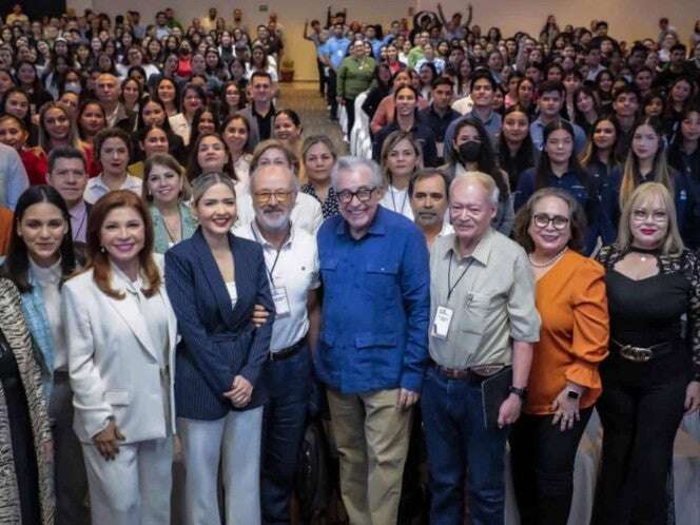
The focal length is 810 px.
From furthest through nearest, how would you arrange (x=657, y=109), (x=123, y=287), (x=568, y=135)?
(x=657, y=109), (x=568, y=135), (x=123, y=287)

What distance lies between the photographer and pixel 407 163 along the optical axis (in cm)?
452

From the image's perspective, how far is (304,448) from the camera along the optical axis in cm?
344

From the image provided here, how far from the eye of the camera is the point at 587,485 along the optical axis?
343cm

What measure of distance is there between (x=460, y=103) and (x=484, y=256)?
5.60 m

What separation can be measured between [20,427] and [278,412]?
0.99 metres

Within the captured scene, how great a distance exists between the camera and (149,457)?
9.78 feet

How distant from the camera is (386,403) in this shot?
3166mm

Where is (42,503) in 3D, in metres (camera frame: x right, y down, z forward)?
(-1.06, 0.83, 2.79)

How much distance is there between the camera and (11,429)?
2.65 meters

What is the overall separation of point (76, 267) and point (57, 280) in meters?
0.13

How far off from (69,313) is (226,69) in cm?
1023

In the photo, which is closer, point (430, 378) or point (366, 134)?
point (430, 378)

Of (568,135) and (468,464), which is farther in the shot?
(568,135)

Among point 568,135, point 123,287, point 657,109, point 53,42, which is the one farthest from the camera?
point 53,42

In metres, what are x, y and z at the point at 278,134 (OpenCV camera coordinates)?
(-0.50, -0.89, 5.64)

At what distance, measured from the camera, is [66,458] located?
3.24 meters

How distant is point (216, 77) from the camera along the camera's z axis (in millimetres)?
11359

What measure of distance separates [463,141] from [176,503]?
2687mm

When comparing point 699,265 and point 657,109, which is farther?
point 657,109

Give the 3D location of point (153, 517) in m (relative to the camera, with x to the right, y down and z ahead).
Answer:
(-0.74, 0.96, 3.03)

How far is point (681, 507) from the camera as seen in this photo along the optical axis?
11.6 ft

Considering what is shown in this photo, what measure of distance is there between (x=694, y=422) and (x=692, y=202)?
76.3 inches
